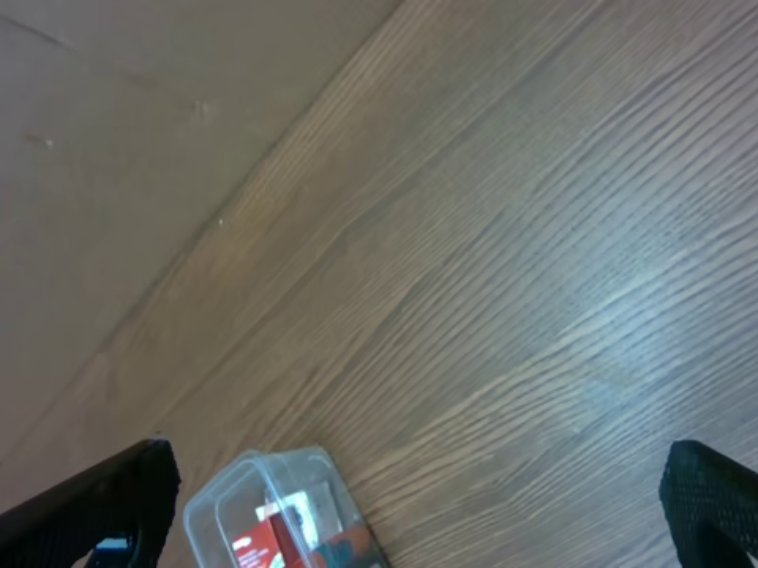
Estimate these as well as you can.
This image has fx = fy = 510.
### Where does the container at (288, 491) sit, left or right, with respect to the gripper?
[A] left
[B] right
A

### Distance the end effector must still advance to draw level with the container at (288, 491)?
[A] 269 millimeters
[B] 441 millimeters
A

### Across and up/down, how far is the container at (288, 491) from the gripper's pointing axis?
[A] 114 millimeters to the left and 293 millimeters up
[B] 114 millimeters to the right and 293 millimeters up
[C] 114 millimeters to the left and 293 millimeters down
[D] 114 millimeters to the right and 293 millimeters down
C

